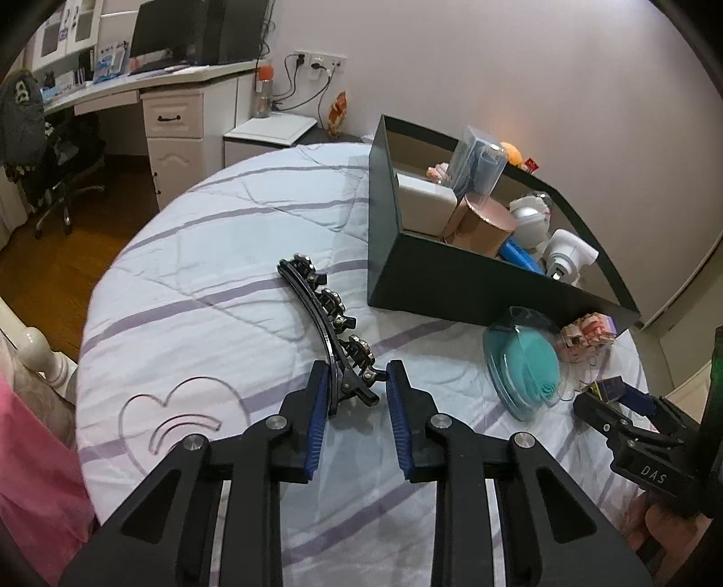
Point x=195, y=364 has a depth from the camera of 11.1 cm.
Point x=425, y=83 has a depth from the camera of 94.2 cm.
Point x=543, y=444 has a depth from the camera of 12.6 cm.
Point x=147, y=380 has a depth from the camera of 9.8 cm.
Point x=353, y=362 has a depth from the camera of 12.3 cm.
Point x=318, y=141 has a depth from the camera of 102.8 cm.
